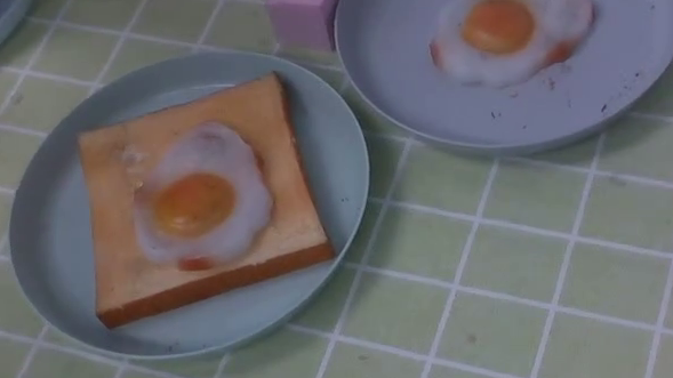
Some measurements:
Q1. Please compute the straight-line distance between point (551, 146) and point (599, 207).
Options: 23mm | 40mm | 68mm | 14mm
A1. 40mm

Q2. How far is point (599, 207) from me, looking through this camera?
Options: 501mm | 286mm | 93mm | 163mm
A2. 501mm

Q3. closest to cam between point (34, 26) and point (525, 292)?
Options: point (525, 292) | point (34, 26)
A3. point (525, 292)

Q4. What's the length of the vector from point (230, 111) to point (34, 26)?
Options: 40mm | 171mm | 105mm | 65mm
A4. 171mm

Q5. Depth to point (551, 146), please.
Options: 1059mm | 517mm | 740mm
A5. 517mm

